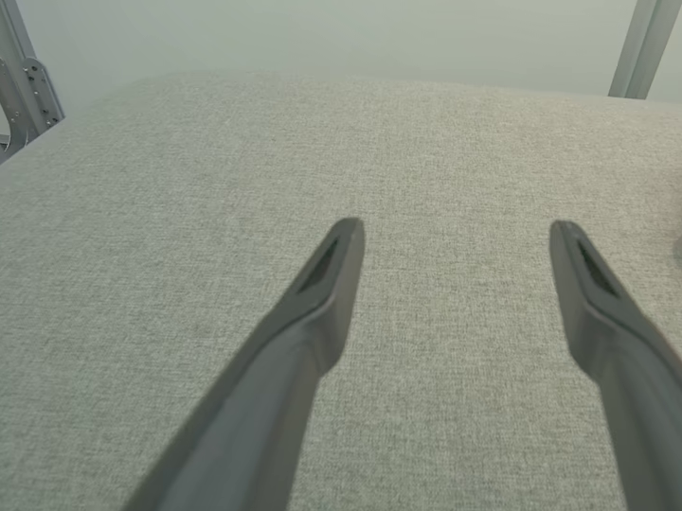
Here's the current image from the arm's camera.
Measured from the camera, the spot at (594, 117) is 369 mm away.
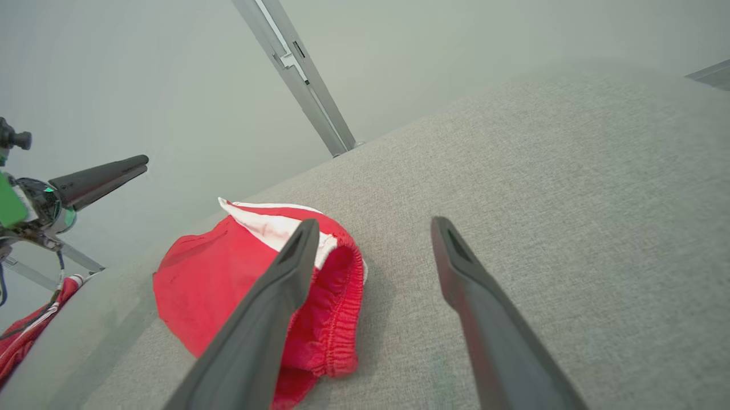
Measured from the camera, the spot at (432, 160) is 299 mm away.
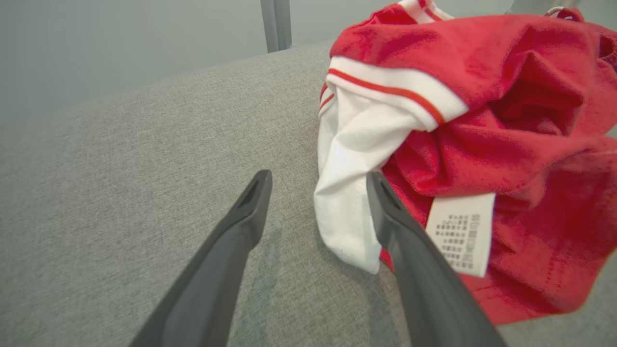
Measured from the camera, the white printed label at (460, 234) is 88 mm away.
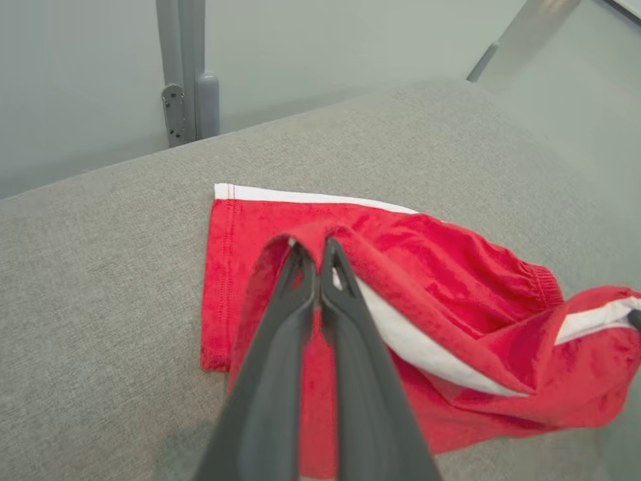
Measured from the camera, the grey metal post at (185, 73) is 518 mm away.
